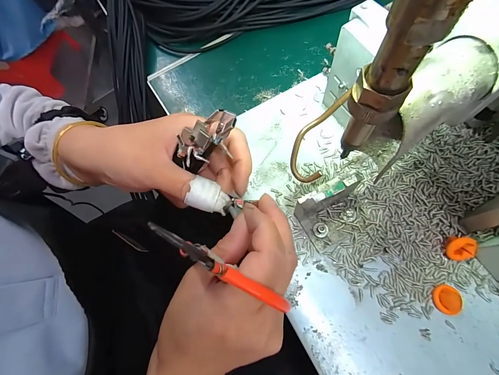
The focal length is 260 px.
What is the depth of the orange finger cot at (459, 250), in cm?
19.9
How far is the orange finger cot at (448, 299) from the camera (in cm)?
19.0
